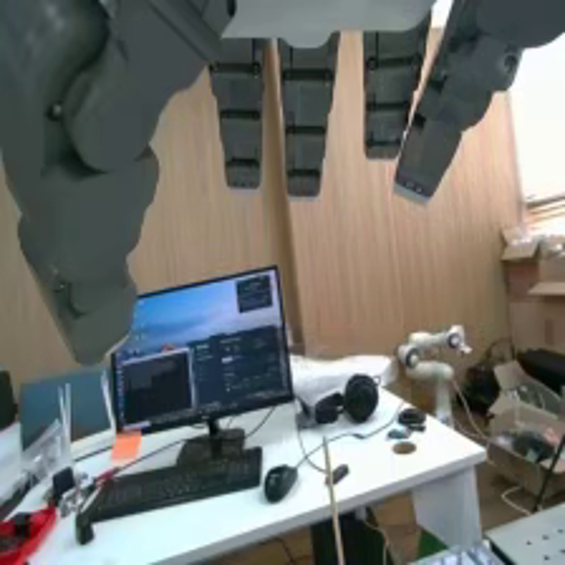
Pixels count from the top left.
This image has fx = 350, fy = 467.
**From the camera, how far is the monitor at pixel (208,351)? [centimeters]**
107.5 centimeters

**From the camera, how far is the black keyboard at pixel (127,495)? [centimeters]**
88.0 centimeters

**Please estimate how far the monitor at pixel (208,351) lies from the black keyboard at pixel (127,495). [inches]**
14.1 inches

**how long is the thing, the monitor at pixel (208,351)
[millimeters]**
534 millimeters

